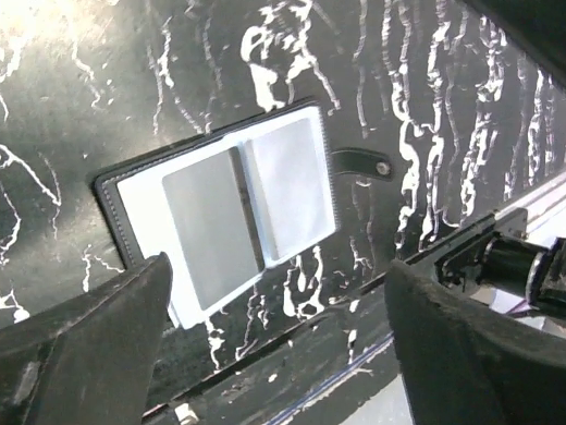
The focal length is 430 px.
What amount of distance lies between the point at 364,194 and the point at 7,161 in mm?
248

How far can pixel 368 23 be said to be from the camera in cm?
30.9

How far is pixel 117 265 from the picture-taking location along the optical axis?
230mm

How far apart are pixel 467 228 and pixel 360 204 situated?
192 millimetres

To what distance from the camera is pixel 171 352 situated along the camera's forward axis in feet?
0.87

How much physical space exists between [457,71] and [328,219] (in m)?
0.21

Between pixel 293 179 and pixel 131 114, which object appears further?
pixel 293 179

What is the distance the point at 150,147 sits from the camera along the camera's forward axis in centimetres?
22.8

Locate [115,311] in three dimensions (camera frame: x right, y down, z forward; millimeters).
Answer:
(-39, 23, 99)

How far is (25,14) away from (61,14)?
0.01 m

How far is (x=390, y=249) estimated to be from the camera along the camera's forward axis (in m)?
0.39

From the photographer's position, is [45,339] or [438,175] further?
[438,175]

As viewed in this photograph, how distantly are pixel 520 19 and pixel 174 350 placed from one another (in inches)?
9.67

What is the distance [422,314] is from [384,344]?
1.099 feet

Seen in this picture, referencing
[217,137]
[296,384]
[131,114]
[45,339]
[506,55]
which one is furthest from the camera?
[506,55]

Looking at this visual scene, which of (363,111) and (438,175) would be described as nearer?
(363,111)

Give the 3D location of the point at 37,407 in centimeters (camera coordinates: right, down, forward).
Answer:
(-4.0, 3.1, 6.8)

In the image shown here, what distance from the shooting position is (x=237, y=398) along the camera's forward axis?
313 millimetres

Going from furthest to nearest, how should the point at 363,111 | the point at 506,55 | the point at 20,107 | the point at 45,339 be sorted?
1. the point at 506,55
2. the point at 363,111
3. the point at 20,107
4. the point at 45,339

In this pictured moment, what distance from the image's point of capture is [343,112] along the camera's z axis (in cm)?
31.3

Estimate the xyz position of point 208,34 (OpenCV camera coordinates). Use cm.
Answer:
(-4.1, -9.8, 23.4)

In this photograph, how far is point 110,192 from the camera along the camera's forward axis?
214 mm

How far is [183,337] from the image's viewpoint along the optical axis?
26.8 cm
